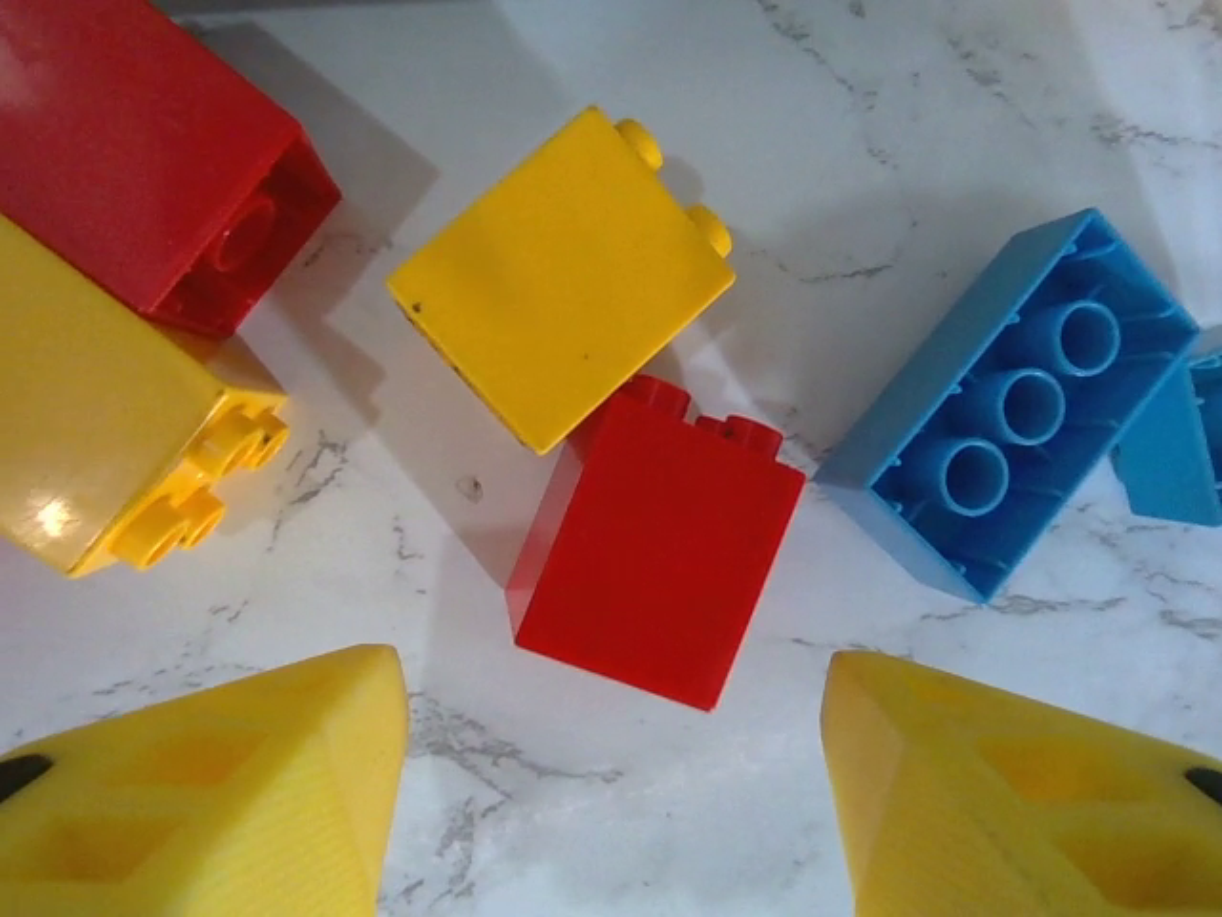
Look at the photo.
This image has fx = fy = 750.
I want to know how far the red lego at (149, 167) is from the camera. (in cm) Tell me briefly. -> From the lens, the red lego at (149, 167) is about 9.3 cm away.
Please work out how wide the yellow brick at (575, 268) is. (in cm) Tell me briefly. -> In reality, the yellow brick at (575, 268) is 3.8 cm wide.
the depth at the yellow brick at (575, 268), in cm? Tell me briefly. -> The estimated depth of the yellow brick at (575, 268) from the camera is 10.3 cm.
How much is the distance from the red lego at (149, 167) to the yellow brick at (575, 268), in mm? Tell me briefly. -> Straight-line distance, the red lego at (149, 167) to the yellow brick at (575, 268): 55 mm.
